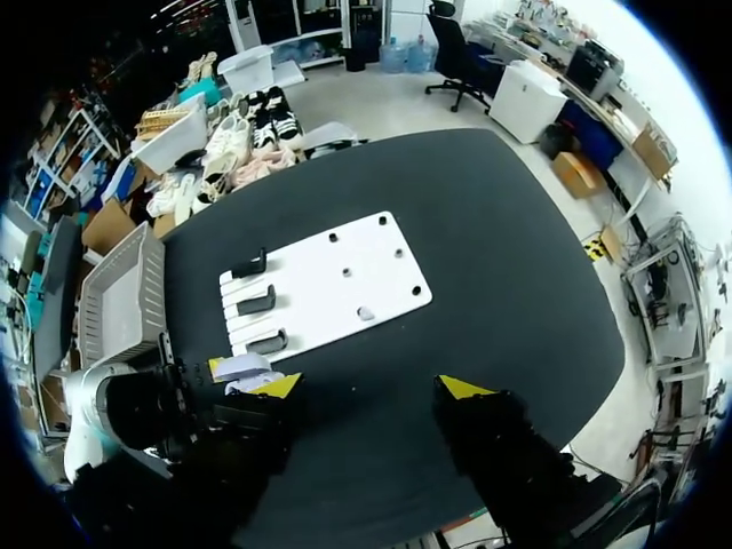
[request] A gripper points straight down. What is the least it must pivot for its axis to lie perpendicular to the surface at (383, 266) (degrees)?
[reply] Approximately 0 degrees.
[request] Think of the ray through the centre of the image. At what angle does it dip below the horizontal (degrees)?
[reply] Approximately 69 degrees.
